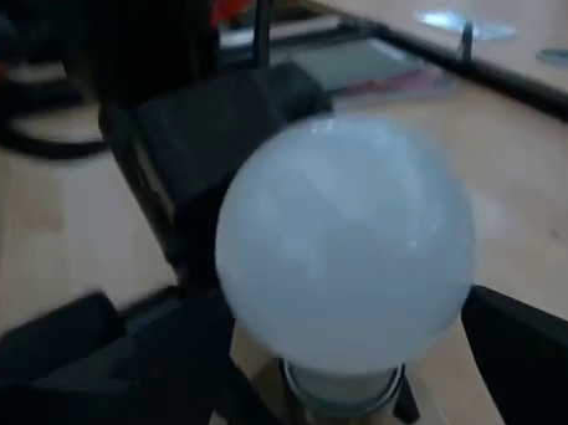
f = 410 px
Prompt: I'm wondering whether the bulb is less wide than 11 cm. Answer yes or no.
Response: yes

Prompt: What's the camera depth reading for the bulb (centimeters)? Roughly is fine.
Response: Looks like 8 cm.

